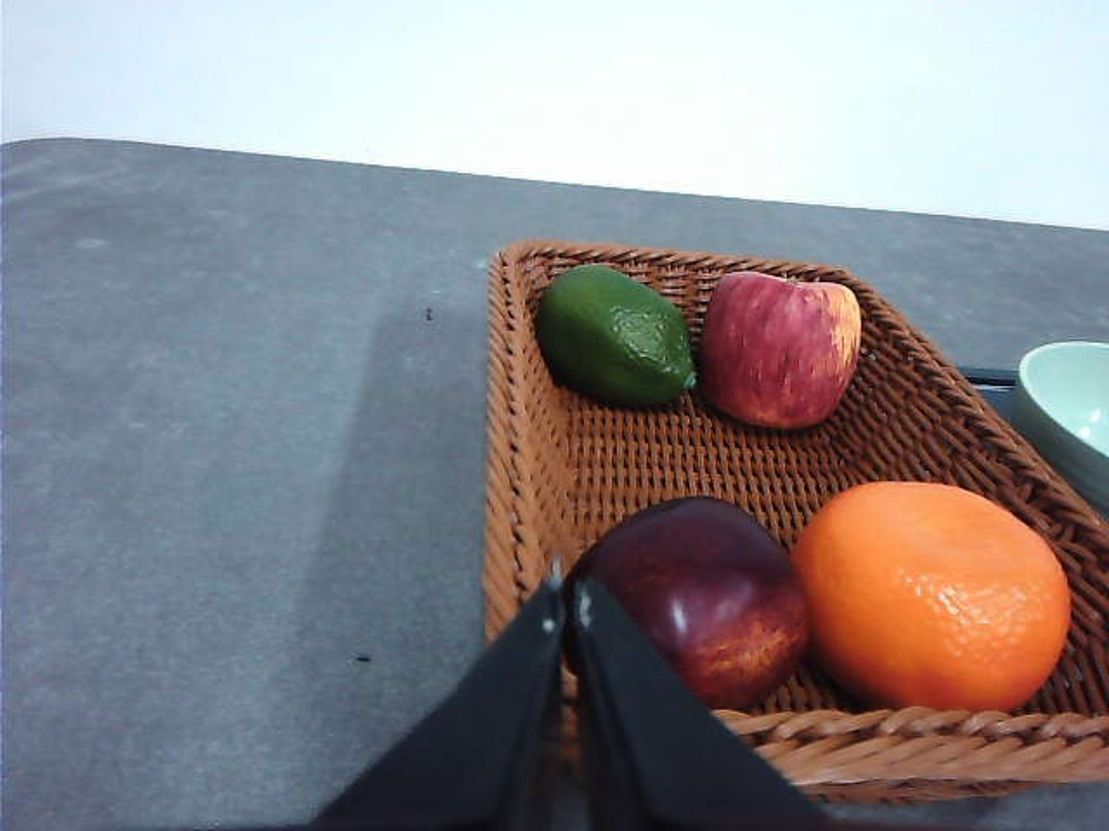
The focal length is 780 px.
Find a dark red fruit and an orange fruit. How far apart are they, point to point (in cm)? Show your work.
Dark red fruit: at (697, 598), depth ~ 19.8 cm
Orange fruit: at (931, 594), depth ~ 21.1 cm
Offset across the image ~ 6.4 cm
Depth offset = 21.1 - 19.8 = 1.3 cm
Distance = sqrt(offset across the image**2 + depth offset**2) = sqrt(6.4**2 + 1.3**2) = 6.5 cm
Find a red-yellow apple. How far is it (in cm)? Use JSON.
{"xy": [780, 347], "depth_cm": 33.5}
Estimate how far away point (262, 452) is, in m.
0.335
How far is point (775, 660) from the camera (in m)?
0.204
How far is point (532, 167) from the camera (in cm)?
69.8
